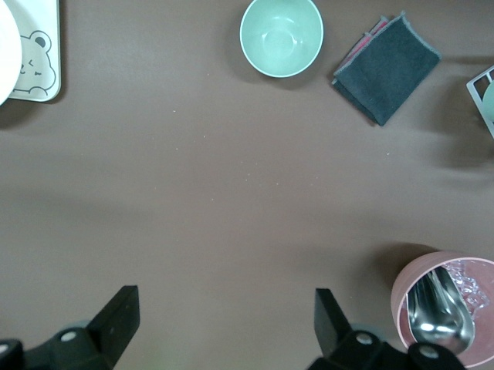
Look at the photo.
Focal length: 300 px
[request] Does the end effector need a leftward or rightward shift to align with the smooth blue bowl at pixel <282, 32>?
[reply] Right, judging by the image.
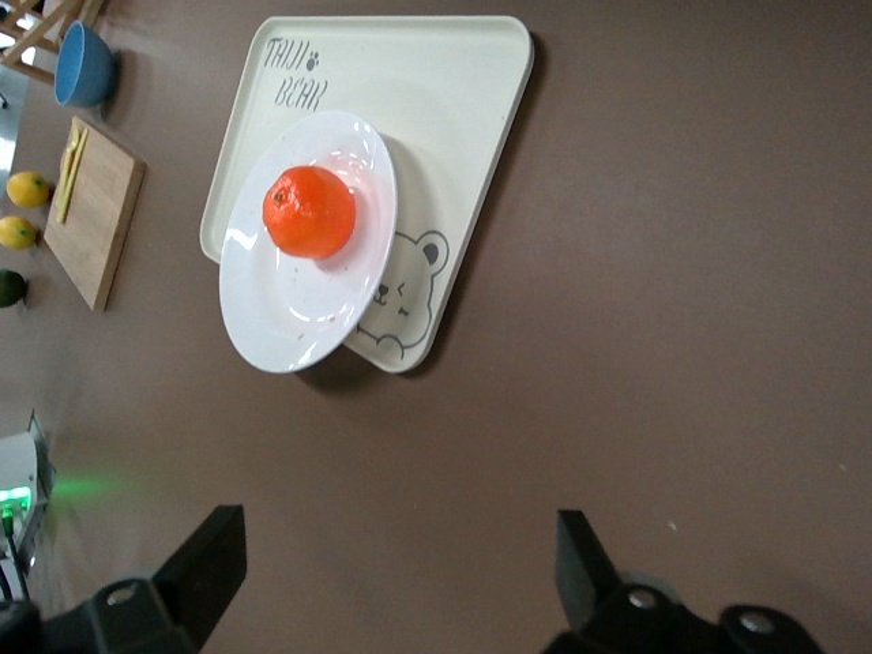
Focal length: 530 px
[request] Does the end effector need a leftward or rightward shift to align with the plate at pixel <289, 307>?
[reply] Left, judging by the image.
